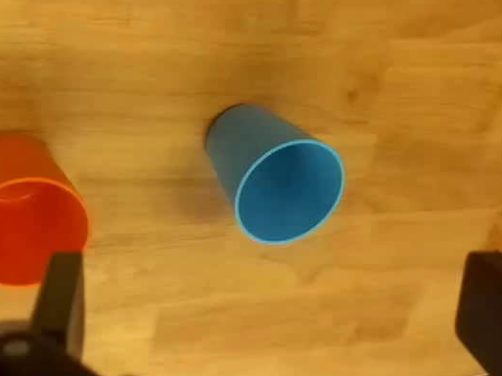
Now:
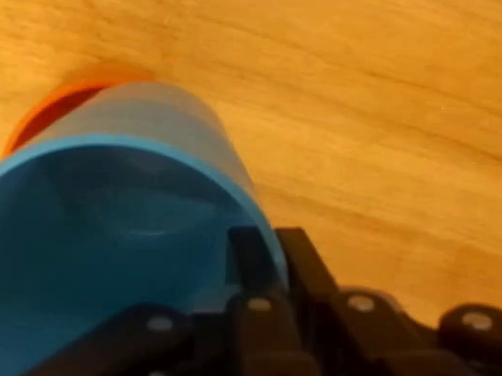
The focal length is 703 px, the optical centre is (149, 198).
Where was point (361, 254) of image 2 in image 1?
[196, 201]
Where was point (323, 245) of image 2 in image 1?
[170, 203]
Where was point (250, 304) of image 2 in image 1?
on the gripper
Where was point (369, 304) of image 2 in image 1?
on the gripper
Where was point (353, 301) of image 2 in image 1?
on the gripper
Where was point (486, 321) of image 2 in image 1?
on the gripper
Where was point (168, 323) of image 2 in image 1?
on the gripper
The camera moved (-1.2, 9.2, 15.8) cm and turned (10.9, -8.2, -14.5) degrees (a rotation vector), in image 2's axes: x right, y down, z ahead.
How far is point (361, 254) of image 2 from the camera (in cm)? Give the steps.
In image 1: (196, 201)
Lens distortion: small
Corrected for the turn = (196, 201) rotated by (-10.9, 8.2, 14.5) degrees = (280, 362)
Parallax in y = 362 - 254 = 108 px
Pixels from centre = 362 - 198 = 164 px
Depth = (focal length * move down - pixels from centre * move ahead) / parallax = (703 * 9.2 - 164 * 15.8) / 108 = (6467.6 - 2591.2) / 108 = 3876.4 / 108 = 35.9 cm
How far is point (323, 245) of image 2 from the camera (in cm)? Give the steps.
In image 1: (170, 203)
Lens distortion: small
Corrected for the turn = (170, 203) rotated by (-10.9, 8.2, 14.5) degrees = (253, 357)
Parallax in y = 357 - 245 = 112 px
Pixels from centre = 357 - 198 = 159 px
Depth = (focal length * move down - pixels from centre * move ahead) / parallax = (703 * 9.2 - 159 * 15.8) / 112 = (6467.6 - 2512.2) / 112 = 3955.4 / 112 = 35.3 cm
